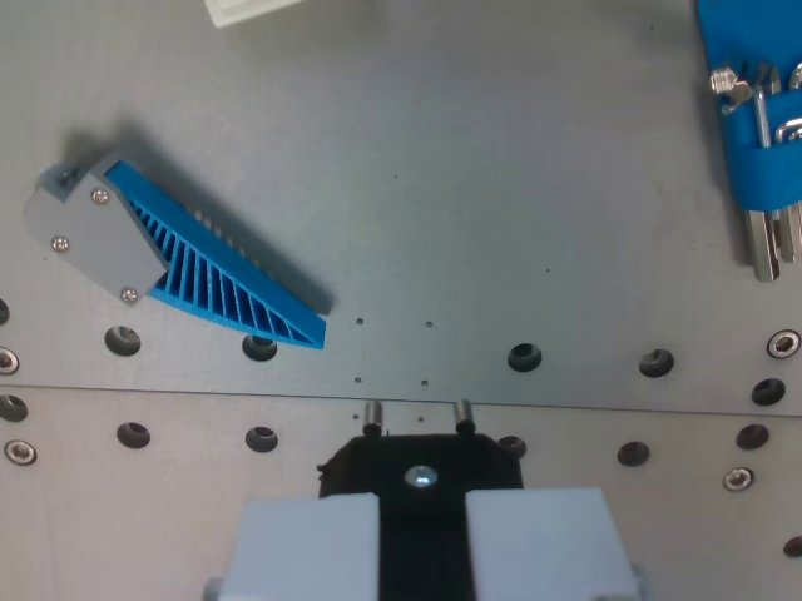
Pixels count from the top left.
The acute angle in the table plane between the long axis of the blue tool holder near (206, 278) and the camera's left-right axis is 44°.
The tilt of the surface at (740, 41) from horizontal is 11°.
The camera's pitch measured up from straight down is 27°.
